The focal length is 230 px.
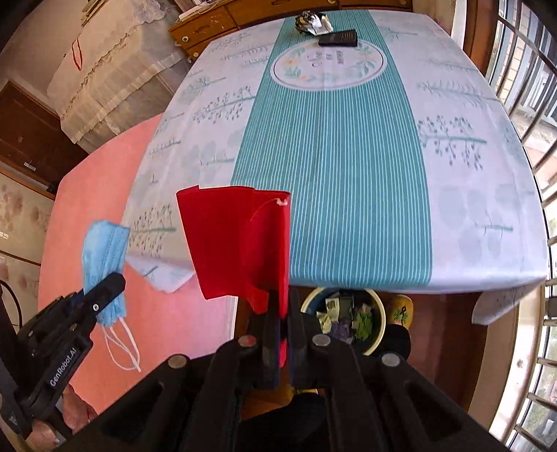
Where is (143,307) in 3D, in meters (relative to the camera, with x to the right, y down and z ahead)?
(-0.331, 0.194, 0.451)

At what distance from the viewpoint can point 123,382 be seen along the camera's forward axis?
41.9cm

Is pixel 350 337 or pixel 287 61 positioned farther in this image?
pixel 350 337

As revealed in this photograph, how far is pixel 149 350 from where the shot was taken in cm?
41.7

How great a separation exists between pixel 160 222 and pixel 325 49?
16.65 inches

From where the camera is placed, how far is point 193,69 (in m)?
0.47

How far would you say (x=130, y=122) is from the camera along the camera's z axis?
1247 mm

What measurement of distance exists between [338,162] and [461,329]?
879 mm

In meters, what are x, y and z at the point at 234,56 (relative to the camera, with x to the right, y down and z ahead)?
(-0.104, -0.403, 0.414)

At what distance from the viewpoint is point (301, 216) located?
239 mm

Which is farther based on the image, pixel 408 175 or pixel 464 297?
pixel 464 297

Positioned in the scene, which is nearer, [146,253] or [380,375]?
[380,375]

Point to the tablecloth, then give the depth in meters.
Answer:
[336,149], 0.249 meters

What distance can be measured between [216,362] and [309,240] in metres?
0.17

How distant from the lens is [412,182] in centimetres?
20.8

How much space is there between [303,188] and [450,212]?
0.17 m

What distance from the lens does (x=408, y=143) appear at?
0.22 meters

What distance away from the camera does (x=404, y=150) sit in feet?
0.72
